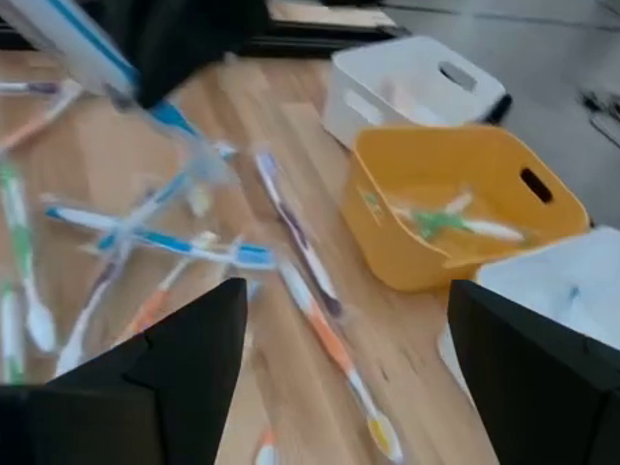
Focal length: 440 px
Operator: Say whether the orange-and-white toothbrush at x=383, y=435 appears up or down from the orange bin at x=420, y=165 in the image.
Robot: down
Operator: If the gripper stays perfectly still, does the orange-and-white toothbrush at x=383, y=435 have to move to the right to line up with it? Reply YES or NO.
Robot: NO
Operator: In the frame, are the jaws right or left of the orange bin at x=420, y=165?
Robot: left
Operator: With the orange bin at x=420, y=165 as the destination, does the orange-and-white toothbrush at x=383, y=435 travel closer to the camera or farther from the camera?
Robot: farther
